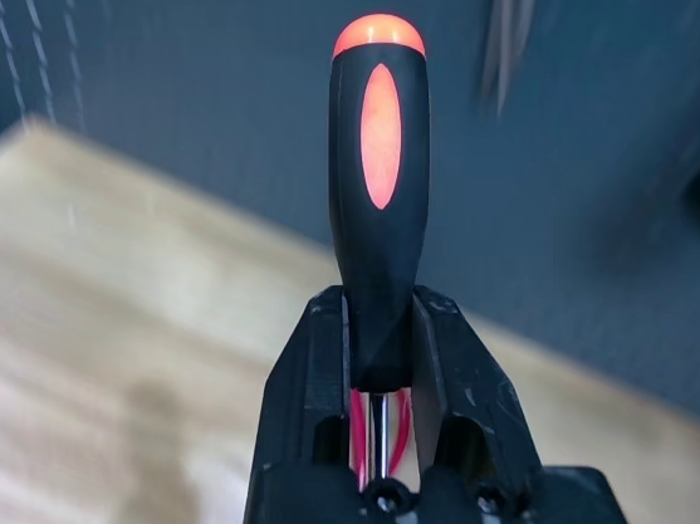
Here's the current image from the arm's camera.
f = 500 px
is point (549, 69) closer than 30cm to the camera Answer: yes
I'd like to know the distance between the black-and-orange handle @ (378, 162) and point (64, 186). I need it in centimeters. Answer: roughly 31.1cm
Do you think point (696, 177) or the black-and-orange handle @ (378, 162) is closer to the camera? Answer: the black-and-orange handle @ (378, 162)
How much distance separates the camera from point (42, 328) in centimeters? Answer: roughly 28.0cm
